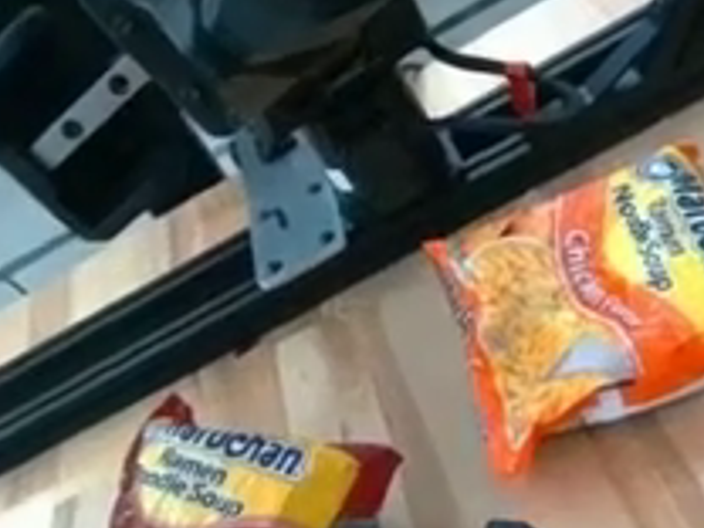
- Given 600 millimetres, is pixel (333, 25) nearer the camera than that?
= Yes.
- Is pixel (492, 286) farther from the camera than pixel (252, 248), or is it the other way around?
= pixel (252, 248)
- Depth of pixel (123, 499) from the viewer, in mm? Number only.
= 439
- How far is pixel (269, 258) from me, looking through this camera, in mm? Number only.
= 558
- Checking: how far is pixel (414, 25) from my camera right now, in mm? Number only.
= 508
